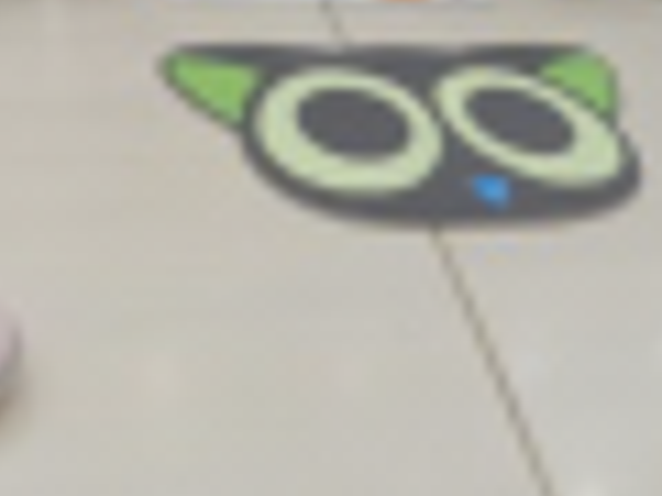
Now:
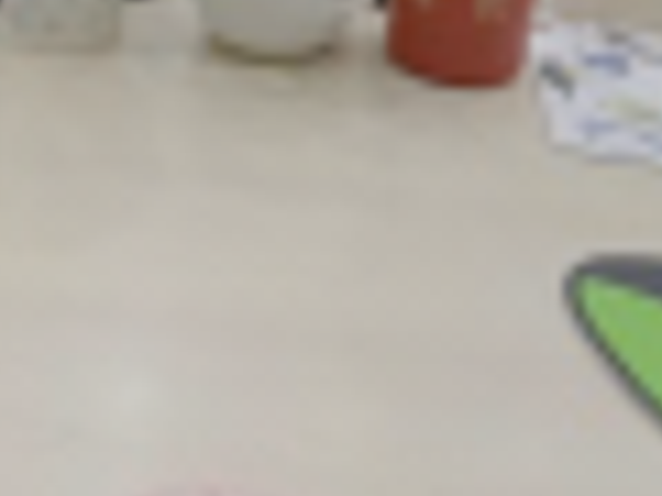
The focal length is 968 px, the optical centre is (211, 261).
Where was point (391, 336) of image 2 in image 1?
[48, 99]
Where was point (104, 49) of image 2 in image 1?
out of view
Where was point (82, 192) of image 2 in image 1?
out of view
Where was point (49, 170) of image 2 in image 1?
out of view
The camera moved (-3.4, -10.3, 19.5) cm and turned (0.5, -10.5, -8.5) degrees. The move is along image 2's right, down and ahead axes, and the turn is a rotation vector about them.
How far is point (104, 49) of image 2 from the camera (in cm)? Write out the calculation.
Same point in image 1: out of view, so can't triangulate
Depth ≈ 42.3 cm
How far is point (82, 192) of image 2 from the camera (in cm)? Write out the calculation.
Same point in image 1: out of view, so can't triangulate
Depth ≈ 33.3 cm
